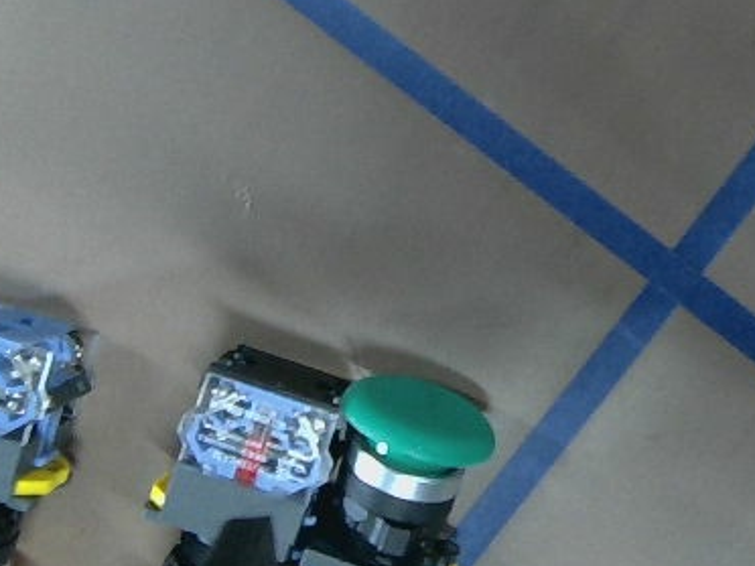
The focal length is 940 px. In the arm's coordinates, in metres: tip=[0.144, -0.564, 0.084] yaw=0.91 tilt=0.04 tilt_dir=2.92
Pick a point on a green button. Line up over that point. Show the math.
Green button: at (423, 429)
Spot straight below the gripper: (548, 388)
Offset right in the picture ≈ -0.030 m
Offset up in the picture ≈ -0.001 m
Picture right, in the arm's axes = (cos(yaw), sin(yaw)) = (cos(0.91), sin(0.91)) = (0.614, 0.790)
Picture up, in the arm's axes = (-sin(yaw), cos(yaw)) = (-0.790, 0.614)
Move = offset right * picture right + offset up * picture up = -0.030 * (0.614, 0.790) + (-0.001) * (-0.790, 0.614) = (-0.018, -0.024) m
New position = tip + move = (0.144, -0.564) + (-0.018, -0.024) = (0.126, -0.588) m
Length of the move = sqrt((-0.018)^2 + (-0.024)^2) = 0.030 m
Lined up before the move (within 0.02 m)? 0.030 >= 0.02, so no
